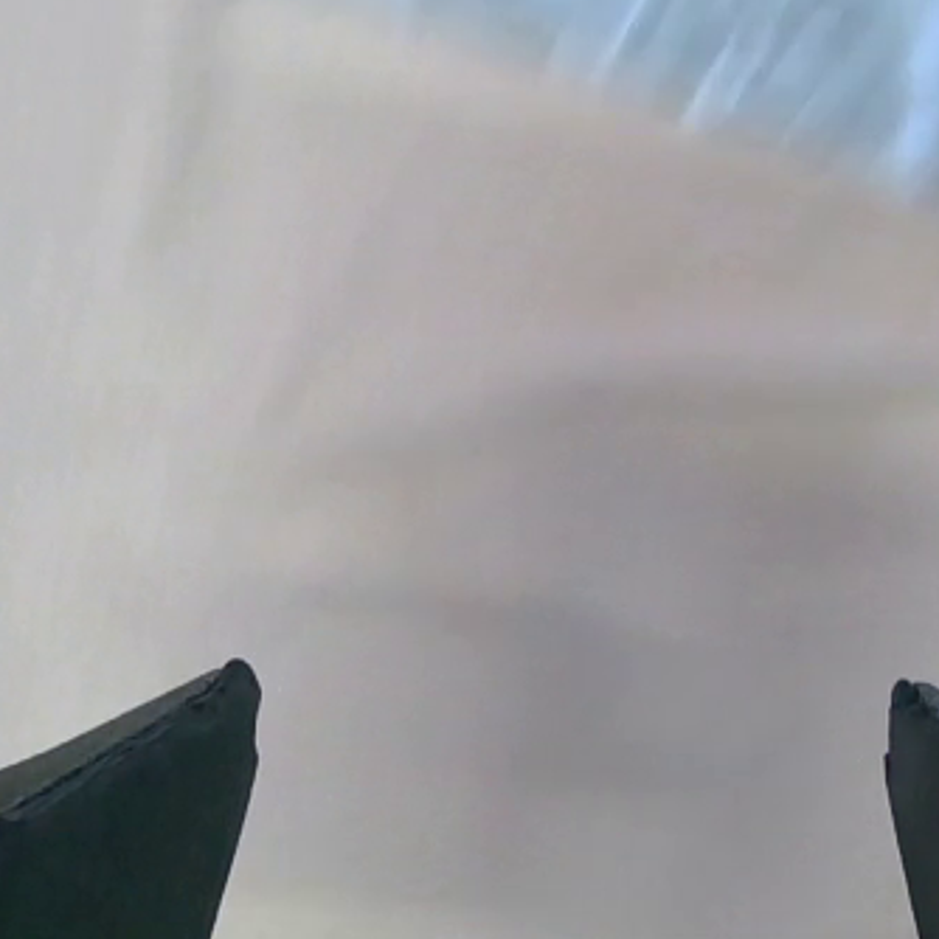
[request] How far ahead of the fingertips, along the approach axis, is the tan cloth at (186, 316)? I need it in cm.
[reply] 11.2
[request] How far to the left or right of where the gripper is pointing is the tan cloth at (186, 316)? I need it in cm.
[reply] left 8.8
